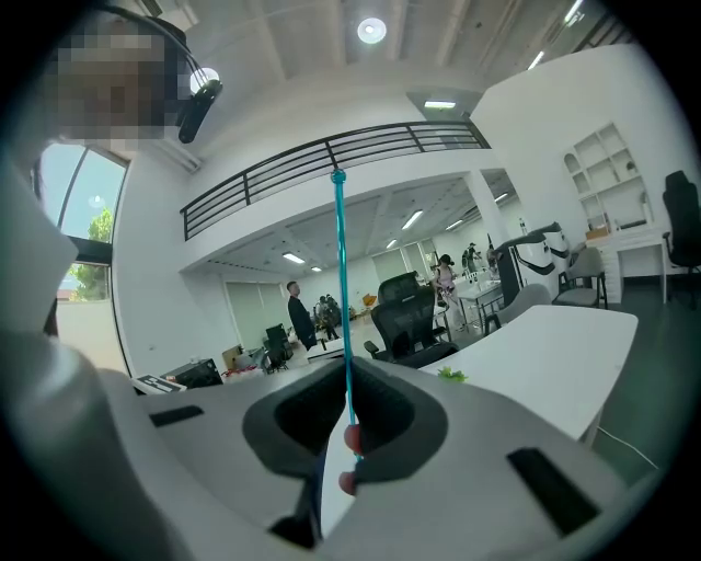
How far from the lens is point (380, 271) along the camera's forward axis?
5897mm

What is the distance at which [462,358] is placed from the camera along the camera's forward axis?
23.06 inches

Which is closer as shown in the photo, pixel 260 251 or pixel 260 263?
pixel 260 251

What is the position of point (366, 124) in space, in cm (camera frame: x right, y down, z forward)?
(29.7, -286.0, 241.2)

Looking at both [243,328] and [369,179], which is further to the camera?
[243,328]

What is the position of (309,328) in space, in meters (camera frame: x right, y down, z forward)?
(-0.632, 0.776, 2.444)

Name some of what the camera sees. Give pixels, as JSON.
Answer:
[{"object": "star stick", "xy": [341, 275]}]

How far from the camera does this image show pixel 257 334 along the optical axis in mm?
4023

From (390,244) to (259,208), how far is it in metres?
4.42

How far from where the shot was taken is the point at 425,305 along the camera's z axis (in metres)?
1.10

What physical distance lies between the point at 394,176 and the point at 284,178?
170.3cm

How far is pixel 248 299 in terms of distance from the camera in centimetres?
409.4

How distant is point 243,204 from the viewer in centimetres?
230.6

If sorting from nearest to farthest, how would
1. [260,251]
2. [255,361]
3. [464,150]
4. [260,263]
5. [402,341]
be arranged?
[402,341] < [464,150] < [255,361] < [260,251] < [260,263]

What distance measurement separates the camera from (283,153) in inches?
88.48

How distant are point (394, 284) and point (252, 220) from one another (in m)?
2.15

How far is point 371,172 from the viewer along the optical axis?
207.2 cm

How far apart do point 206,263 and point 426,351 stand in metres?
4.06
